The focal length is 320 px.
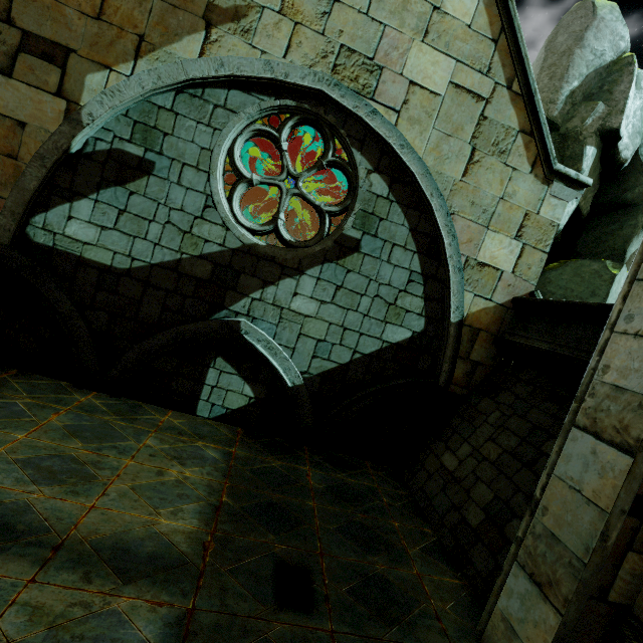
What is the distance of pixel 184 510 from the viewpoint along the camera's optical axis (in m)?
4.11

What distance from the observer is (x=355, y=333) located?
6.85m

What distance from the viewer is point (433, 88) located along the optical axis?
6.32 meters

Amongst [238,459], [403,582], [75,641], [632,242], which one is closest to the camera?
[75,641]

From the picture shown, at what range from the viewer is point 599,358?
11.2 feet

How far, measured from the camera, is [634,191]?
1188 centimetres

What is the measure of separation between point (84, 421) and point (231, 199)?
15.1 feet

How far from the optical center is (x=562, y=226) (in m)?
11.9

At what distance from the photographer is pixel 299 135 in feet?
38.5

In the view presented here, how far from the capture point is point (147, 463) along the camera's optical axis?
473 centimetres

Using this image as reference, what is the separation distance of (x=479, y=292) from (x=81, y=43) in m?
8.74

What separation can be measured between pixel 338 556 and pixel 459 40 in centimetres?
913

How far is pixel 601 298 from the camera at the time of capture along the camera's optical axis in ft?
36.1

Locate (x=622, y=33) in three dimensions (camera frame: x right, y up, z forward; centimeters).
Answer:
(1054, 1009, 1127)

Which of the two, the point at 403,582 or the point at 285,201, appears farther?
the point at 285,201

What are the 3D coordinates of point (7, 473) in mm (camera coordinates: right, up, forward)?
(-3691, -1789, 3779)

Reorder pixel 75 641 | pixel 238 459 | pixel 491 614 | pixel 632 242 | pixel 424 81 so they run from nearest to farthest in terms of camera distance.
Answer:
pixel 75 641
pixel 491 614
pixel 238 459
pixel 424 81
pixel 632 242

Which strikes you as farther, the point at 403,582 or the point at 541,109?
the point at 541,109

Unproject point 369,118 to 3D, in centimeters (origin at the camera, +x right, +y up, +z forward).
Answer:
(92, 394, 622)

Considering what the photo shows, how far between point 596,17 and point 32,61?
16.7 meters

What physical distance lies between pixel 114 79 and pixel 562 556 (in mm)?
9234

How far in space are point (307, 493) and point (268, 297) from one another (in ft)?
11.9

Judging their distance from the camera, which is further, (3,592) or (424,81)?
(424,81)
